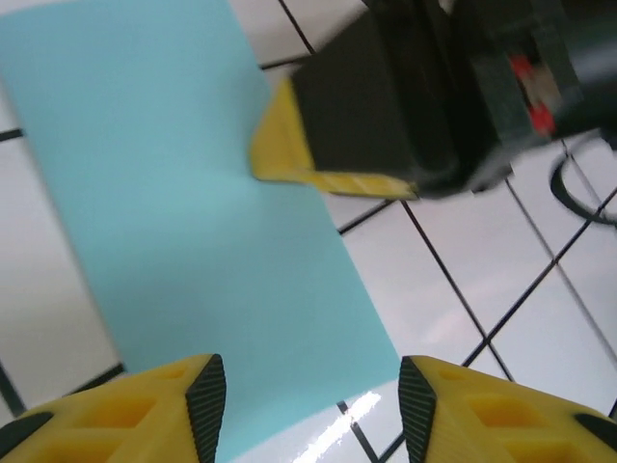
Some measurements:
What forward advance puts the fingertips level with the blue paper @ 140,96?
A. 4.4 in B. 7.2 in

A. 4.4 in

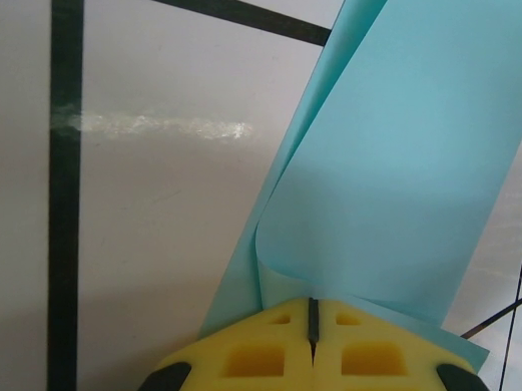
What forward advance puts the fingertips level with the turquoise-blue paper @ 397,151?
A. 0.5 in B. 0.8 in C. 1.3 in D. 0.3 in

C. 1.3 in

